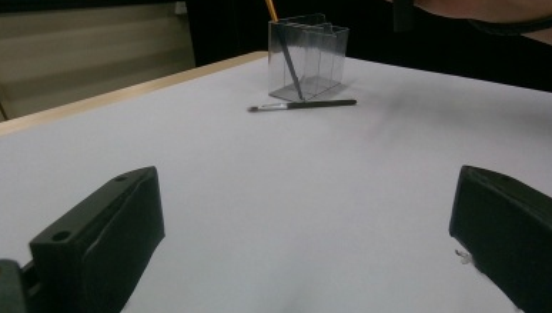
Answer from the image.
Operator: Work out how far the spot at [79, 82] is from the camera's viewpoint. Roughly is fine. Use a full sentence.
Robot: The spot at [79, 82] lies at roughly 140cm from the camera.
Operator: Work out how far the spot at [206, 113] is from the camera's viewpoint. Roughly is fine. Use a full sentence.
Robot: The spot at [206, 113] lies at roughly 39cm from the camera.
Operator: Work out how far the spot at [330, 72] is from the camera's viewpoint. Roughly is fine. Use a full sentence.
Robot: The spot at [330, 72] lies at roughly 46cm from the camera.
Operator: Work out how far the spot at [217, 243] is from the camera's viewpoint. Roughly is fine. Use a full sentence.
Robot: The spot at [217, 243] lies at roughly 21cm from the camera.
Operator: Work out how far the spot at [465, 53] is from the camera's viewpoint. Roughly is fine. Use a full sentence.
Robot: The spot at [465, 53] lies at roughly 78cm from the camera.
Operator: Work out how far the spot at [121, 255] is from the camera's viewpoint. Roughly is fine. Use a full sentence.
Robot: The spot at [121, 255] lies at roughly 7cm from the camera.
